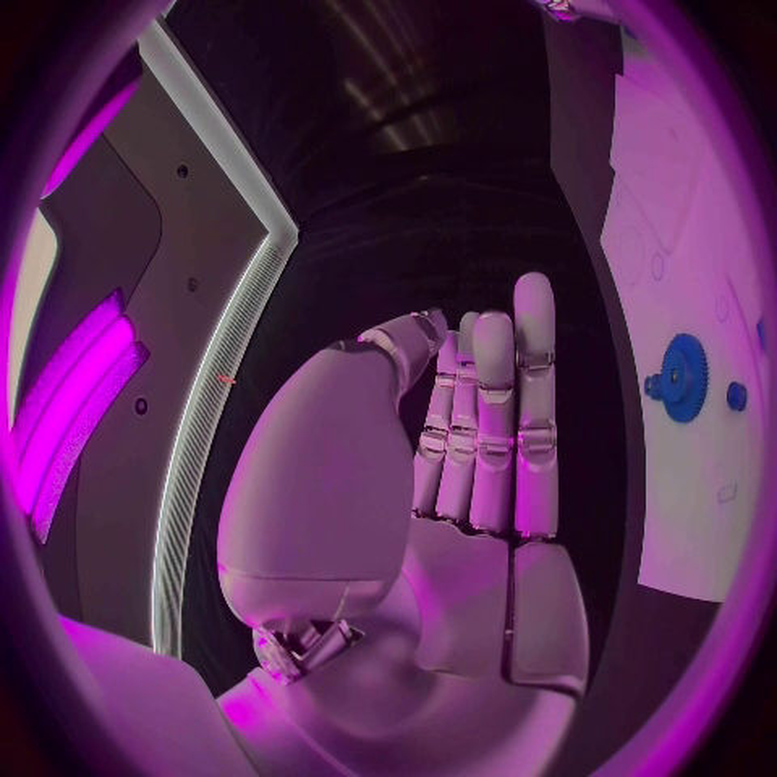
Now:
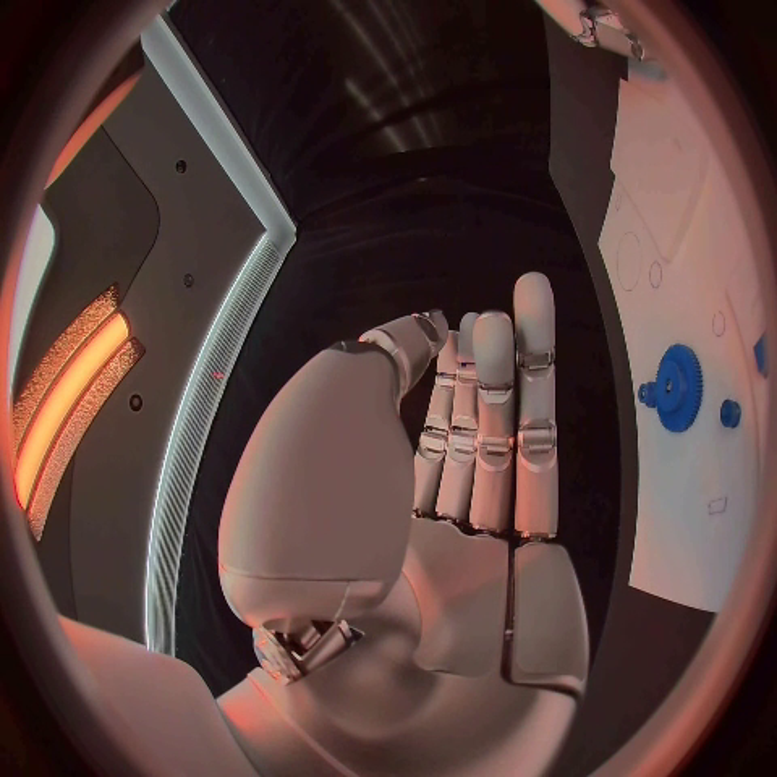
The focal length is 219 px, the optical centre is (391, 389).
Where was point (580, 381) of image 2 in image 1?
[585, 376]
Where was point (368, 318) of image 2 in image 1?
[368, 318]
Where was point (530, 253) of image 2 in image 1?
[531, 249]
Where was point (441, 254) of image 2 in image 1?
[443, 252]
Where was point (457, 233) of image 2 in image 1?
[459, 231]
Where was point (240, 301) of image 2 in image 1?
[244, 304]
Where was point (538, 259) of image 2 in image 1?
[539, 256]
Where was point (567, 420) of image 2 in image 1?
[570, 414]
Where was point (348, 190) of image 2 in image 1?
[350, 190]
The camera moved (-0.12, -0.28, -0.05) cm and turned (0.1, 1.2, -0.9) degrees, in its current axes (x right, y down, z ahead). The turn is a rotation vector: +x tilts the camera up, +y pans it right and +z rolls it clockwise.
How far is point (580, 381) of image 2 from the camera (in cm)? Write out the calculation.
In image 1: (585, 376)
Lens distortion: too large to triangulate
Depth by eye ≈ 50.9 cm
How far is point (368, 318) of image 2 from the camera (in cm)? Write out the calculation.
In image 1: (368, 318)
Lens distortion: too large to triangulate
Depth by eye ≈ 90.9 cm
